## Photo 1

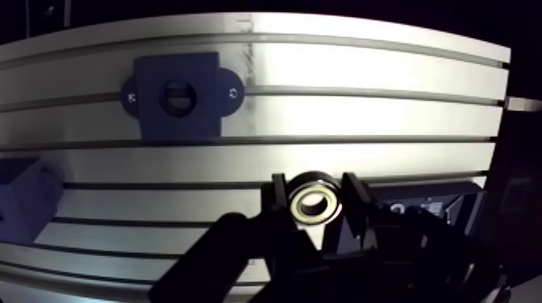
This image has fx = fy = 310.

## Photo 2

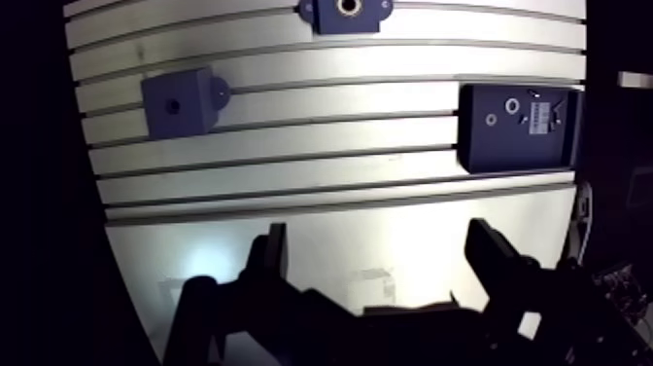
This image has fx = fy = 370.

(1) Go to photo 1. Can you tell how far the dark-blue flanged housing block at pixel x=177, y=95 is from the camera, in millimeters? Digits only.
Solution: 274
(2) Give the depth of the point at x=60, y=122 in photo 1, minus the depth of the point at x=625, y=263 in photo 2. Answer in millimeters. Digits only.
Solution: -1444
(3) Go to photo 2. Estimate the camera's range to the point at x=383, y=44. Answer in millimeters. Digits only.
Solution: 461
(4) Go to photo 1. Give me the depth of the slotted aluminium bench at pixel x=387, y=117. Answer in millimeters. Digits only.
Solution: 306
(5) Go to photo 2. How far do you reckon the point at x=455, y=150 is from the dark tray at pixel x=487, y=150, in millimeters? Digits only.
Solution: 50
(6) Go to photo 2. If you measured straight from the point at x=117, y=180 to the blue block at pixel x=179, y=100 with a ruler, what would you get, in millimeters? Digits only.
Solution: 204
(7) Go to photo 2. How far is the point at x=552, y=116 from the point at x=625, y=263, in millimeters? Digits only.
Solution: 2140
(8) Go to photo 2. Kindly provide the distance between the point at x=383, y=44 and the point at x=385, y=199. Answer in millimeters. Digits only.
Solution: 220
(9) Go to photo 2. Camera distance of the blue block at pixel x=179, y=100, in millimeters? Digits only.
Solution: 409
